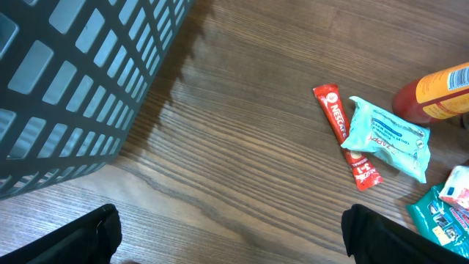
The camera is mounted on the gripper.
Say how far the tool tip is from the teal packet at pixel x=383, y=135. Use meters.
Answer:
0.283 m
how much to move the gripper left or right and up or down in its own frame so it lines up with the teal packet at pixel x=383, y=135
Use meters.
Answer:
right: 0.190 m; down: 0.064 m
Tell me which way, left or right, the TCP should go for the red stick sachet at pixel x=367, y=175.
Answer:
right
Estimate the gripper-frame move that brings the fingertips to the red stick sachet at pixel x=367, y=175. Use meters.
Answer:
right: 0.177 m; down: 0.119 m; forward: 0.189 m
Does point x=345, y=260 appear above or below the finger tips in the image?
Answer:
below
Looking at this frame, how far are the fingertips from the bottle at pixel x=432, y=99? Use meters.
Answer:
0.312 m
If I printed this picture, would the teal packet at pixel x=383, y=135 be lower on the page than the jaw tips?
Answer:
no
